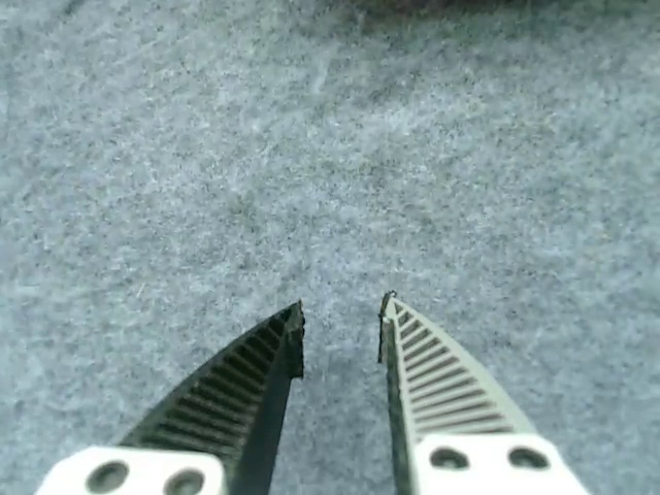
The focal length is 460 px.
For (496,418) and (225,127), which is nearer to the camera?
(496,418)

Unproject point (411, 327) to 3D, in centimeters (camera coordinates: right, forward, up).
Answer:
(2.0, 11.4, -1.9)

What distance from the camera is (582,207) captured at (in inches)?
5.15

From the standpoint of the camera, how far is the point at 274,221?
0.14 metres

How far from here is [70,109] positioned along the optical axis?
0.15 m

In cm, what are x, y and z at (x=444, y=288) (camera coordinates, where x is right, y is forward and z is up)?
(3.3, 13.3, -1.1)

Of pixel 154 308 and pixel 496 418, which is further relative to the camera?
pixel 154 308

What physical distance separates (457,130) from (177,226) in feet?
0.29

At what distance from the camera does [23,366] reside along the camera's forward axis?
146 mm

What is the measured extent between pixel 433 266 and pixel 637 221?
0.186ft

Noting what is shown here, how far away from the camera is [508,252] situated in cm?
13.2

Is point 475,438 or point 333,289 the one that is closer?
point 475,438

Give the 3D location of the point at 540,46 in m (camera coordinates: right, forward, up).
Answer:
(0.062, 0.136, 0.059)

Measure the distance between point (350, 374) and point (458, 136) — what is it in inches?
3.00

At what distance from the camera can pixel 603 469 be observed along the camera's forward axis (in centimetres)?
12.4

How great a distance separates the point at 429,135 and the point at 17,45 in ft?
0.46

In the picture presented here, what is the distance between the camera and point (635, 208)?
0.424 ft

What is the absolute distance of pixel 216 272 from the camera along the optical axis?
5.55 inches

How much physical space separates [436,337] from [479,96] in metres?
0.07

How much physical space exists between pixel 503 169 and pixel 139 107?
0.11 m

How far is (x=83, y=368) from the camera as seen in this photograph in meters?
0.14
